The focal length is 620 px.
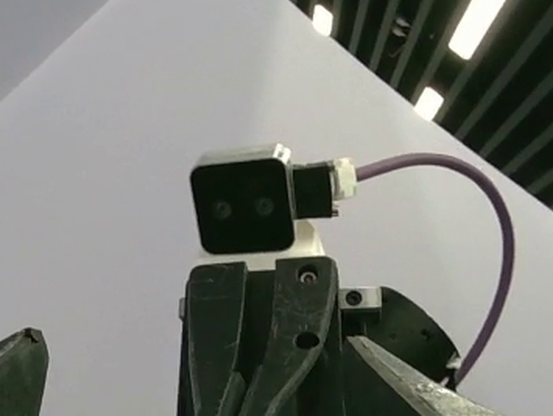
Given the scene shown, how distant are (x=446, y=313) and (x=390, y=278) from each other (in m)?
0.092

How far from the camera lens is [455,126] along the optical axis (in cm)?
377.3

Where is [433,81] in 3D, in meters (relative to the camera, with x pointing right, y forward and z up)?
(0.869, 3.634, 0.695)

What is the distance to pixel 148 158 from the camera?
0.967 meters

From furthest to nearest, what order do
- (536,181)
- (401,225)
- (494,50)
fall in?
1. (536,181)
2. (494,50)
3. (401,225)

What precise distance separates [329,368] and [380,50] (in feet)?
12.353

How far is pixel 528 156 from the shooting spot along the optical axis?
3.374m

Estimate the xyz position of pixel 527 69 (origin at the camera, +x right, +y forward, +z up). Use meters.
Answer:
(1.135, 3.006, 0.622)

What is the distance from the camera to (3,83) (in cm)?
97.3

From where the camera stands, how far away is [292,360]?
0.186 metres

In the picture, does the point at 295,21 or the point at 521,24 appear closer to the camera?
the point at 295,21

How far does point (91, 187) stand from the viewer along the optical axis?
95.1 centimetres

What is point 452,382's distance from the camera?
11.76 inches

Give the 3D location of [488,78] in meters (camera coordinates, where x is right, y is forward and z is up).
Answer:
(1.050, 3.275, 0.636)

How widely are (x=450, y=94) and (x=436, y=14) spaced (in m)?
0.481

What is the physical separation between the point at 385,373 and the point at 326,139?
2.871 feet

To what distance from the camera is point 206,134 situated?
0.980 metres

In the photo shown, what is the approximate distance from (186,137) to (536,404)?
2.095ft

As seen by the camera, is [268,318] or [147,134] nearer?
[268,318]

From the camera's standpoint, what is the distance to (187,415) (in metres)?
0.187

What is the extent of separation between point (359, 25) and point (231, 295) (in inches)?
150.07

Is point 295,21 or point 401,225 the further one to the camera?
point 295,21

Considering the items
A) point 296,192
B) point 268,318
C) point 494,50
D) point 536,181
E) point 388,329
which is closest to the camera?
point 268,318
